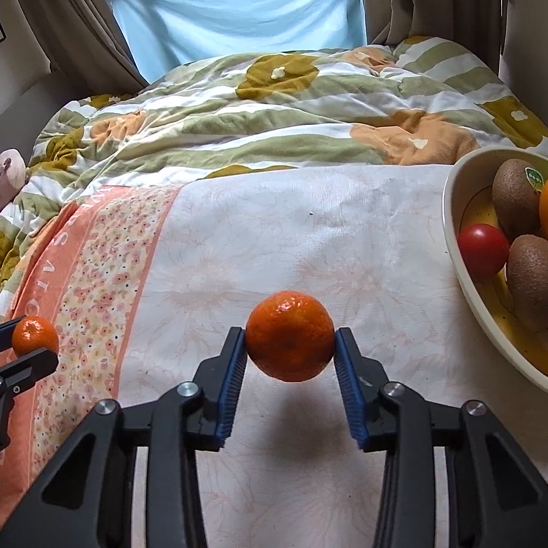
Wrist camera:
Side to side, the width of the tangerine near (288, 331) is about 3.6 centimetres.
